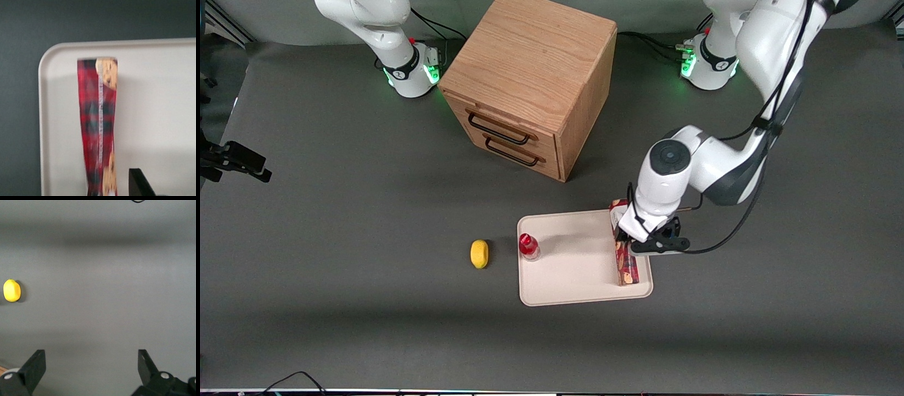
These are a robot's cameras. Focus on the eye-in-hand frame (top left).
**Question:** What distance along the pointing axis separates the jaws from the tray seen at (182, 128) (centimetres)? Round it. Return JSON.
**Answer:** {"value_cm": 14}

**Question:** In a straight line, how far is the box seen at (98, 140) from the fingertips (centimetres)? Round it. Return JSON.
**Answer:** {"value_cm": 7}

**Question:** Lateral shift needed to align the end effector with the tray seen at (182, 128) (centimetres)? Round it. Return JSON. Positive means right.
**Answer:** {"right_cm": 15}

